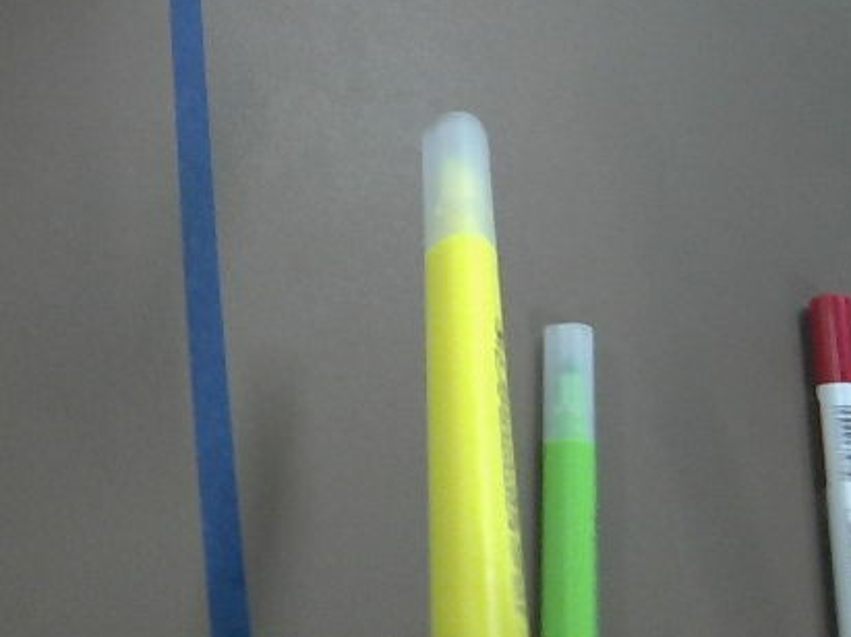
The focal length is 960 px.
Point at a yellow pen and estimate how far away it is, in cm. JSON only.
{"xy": [481, 621], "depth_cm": 14.9}
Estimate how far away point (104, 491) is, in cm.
25.1
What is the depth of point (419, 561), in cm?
26.7
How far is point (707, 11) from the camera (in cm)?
37.9
